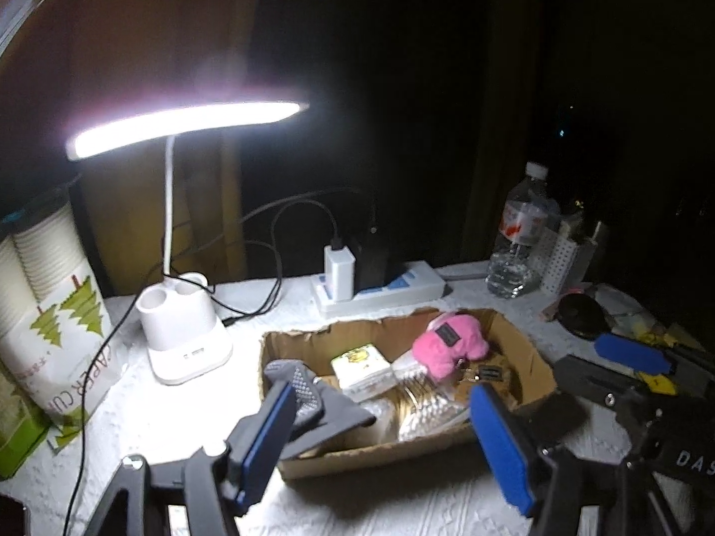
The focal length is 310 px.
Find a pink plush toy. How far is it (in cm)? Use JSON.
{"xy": [453, 337], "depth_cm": 29.4}
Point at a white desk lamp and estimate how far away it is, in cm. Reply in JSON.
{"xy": [189, 342], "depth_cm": 31.0}
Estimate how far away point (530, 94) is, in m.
0.763
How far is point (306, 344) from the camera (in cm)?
28.7
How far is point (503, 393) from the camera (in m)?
0.278
